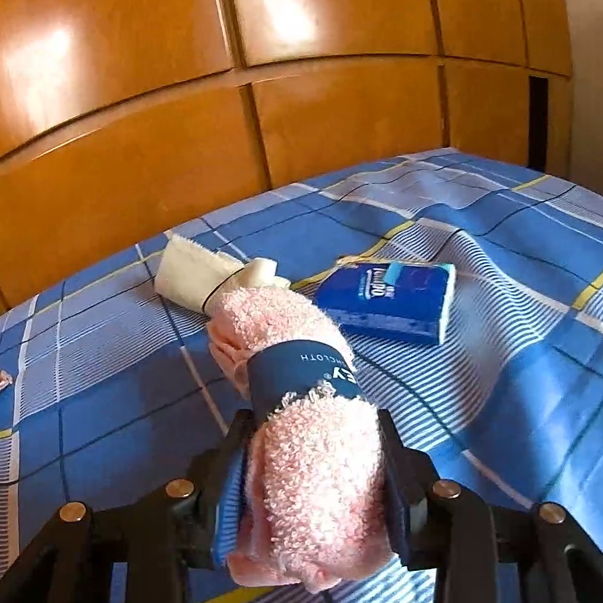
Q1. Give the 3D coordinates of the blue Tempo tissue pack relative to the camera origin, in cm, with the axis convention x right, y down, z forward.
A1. (4.2, -1.2, 19.0)

